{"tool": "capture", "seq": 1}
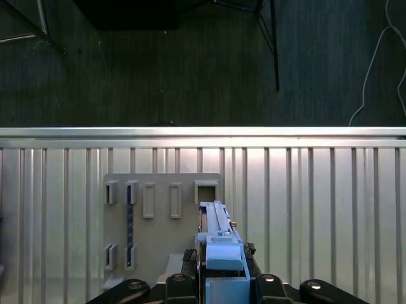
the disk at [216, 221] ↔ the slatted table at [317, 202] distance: 0.325 m
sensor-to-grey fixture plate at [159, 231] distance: 0.433 m
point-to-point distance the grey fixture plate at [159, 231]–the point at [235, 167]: 0.173 m
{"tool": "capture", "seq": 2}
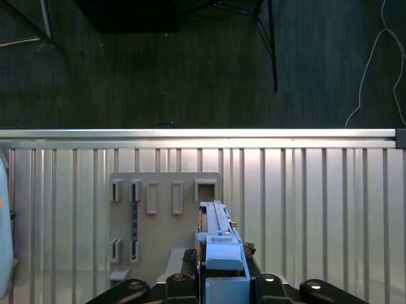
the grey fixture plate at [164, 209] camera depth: 0.462 m
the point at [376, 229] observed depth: 0.476 m
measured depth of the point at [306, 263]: 0.475 m
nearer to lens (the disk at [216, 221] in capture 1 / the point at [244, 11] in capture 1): The disk at [216, 221] in capture 1
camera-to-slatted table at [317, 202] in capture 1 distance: 0.447 m
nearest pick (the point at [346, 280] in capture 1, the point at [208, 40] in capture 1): The point at [346, 280] in capture 1
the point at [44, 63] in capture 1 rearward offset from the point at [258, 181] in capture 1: 0.821 m
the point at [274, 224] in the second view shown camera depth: 0.476 m
